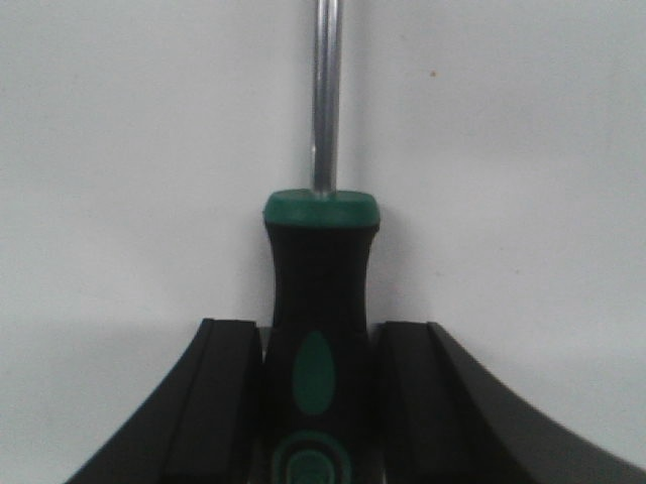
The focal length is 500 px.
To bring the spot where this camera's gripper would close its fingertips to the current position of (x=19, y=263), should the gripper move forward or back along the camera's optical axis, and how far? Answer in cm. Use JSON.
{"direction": "forward", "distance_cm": 1.9}

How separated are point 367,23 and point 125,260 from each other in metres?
0.083

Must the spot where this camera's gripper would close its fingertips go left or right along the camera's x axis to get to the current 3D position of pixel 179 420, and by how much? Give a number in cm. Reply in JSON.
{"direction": "left", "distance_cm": 2.1}

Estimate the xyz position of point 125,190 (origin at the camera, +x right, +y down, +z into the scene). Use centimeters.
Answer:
(-5.0, -0.9, 12.7)

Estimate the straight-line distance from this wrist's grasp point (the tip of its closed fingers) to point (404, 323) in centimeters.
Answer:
2.1

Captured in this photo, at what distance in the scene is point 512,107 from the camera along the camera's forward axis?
0.375 feet

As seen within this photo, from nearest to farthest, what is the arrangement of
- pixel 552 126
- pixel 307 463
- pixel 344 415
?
1. pixel 307 463
2. pixel 344 415
3. pixel 552 126

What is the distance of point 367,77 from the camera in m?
0.112

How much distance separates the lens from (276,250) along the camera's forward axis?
0.101 m

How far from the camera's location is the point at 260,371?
10.7 centimetres

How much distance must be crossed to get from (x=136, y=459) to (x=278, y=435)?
20 mm

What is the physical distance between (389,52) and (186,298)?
0.262ft

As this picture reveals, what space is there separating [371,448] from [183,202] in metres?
0.078

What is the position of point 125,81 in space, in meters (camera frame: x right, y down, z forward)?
(-0.048, -0.036, 0.124)

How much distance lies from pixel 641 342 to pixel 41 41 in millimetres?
169

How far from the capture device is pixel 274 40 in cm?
11.5

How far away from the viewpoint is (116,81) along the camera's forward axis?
0.410ft

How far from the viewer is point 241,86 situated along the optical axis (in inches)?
4.77

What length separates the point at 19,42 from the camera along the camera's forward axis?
0.423ft

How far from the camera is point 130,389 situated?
0.140 metres

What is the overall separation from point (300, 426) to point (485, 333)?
0.228 feet

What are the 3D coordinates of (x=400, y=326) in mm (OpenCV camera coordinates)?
(17, 22, 109)

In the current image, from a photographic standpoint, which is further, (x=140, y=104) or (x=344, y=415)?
(x=140, y=104)

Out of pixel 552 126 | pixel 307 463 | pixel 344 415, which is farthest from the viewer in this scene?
pixel 552 126

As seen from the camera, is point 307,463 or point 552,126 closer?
point 307,463

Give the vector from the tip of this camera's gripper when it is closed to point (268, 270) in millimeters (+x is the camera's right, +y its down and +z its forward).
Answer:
(-13, -19, 2)
